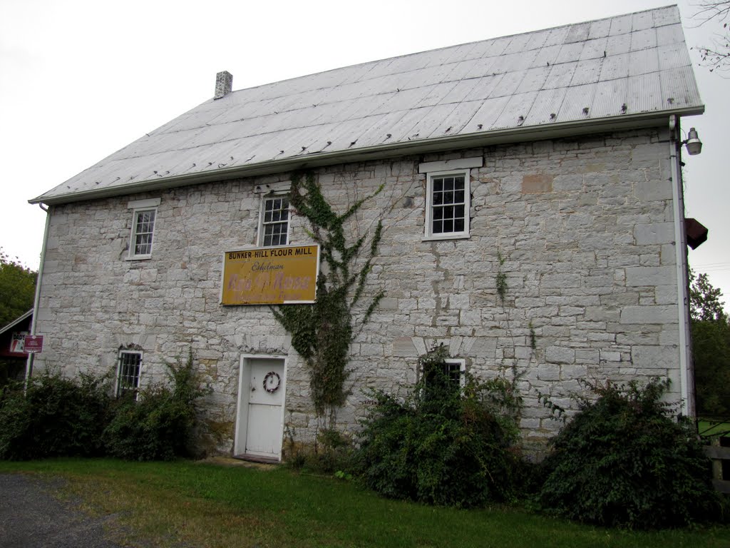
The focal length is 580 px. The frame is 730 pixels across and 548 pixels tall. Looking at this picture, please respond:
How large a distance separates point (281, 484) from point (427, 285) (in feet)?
13.2

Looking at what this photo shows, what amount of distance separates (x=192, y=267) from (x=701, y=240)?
9.84 meters

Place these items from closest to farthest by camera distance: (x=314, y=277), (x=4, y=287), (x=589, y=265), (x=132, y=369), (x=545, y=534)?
(x=545, y=534) → (x=589, y=265) → (x=314, y=277) → (x=132, y=369) → (x=4, y=287)

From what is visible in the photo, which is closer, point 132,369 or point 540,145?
point 540,145

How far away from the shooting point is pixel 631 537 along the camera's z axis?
661cm

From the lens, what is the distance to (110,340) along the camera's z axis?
1316 centimetres

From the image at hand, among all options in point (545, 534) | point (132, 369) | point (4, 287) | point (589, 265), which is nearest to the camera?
point (545, 534)

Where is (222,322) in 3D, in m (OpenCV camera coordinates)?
(-2.93, 1.00, 11.85)

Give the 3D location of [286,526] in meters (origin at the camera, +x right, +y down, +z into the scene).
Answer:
(-0.92, 2.98, 6.83)

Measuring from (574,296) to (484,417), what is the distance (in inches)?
93.1

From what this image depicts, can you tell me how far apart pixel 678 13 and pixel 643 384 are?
8842mm

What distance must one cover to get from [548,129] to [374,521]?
643 centimetres

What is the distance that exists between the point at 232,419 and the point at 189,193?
5.10 m

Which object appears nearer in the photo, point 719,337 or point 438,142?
point 438,142

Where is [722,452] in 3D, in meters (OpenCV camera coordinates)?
(4.64, 2.32, 7.50)

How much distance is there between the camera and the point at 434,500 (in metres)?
7.93

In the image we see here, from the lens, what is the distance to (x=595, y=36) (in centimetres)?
1269

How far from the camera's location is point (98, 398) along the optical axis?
12.4 meters

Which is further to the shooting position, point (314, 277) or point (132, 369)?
point (132, 369)

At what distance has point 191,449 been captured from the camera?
11.6m

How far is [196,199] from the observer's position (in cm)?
1283

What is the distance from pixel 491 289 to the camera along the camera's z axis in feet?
31.3

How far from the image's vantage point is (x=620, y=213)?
894 cm
